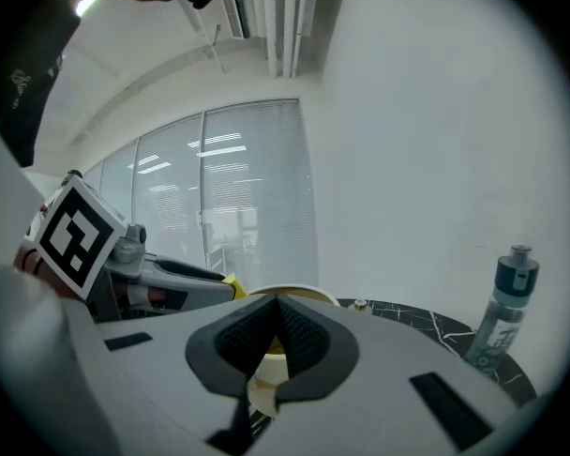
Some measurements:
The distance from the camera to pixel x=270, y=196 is 129 centimeters.
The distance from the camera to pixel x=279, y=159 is 128 centimeters.
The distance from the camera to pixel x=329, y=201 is 121 centimeters.
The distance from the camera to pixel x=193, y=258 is 129 centimeters.
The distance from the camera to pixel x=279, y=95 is 122 centimeters.
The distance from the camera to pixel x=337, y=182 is 119 centimeters.
